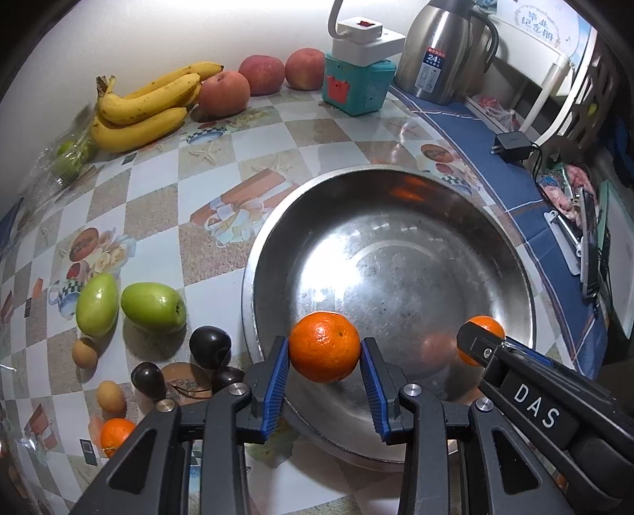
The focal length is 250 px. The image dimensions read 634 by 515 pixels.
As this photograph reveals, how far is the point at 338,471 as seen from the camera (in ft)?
0.383

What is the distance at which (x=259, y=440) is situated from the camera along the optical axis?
0.198 feet

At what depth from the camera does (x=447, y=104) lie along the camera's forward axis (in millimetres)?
392

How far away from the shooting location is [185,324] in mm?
158

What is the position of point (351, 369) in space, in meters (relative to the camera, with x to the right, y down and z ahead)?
(0.016, 0.053, 0.108)

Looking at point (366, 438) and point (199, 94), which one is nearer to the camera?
point (366, 438)

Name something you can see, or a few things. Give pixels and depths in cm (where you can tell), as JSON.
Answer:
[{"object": "large steel basin", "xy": [398, 185], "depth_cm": 21.3}, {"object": "charger", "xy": [514, 147], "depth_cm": 28.5}, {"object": "teal box", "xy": [358, 87], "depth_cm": 26.0}, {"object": "orange tangerine", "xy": [324, 347], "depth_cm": 10.3}, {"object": "thermos", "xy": [438, 49]}]

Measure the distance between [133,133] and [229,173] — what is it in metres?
0.182

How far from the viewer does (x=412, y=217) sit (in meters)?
0.219

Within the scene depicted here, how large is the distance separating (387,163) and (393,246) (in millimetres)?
109

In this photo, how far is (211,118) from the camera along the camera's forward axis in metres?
0.284

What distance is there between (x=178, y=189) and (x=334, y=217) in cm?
16.1

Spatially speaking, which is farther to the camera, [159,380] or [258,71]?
[258,71]

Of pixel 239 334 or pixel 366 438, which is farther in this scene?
pixel 239 334

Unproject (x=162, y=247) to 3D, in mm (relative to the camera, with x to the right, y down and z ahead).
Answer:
(-135, -11, 185)

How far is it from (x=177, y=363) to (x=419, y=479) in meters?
0.167

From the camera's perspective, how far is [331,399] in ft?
0.453

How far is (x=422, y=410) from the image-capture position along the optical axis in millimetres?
60
